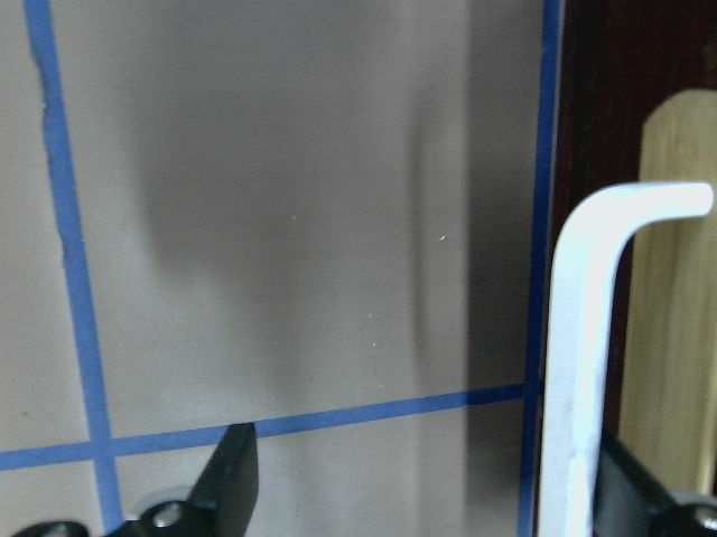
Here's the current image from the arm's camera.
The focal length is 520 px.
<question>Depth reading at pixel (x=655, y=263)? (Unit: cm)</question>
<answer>16.4 cm</answer>
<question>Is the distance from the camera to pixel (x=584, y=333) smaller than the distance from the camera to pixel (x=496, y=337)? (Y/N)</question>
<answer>Y</answer>
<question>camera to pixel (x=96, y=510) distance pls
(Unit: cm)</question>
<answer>27.5 cm</answer>
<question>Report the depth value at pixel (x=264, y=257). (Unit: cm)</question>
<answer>26.5 cm</answer>
